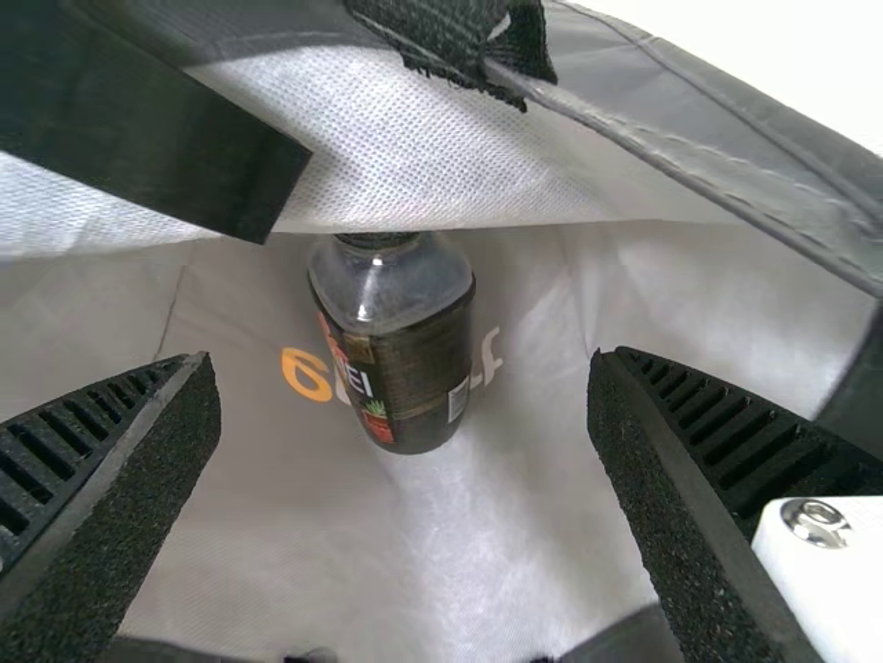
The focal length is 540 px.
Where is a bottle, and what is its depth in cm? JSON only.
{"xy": [393, 293], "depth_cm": 22.0}
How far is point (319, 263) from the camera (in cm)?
23.1
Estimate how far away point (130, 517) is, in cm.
7.9
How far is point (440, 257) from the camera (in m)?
0.23
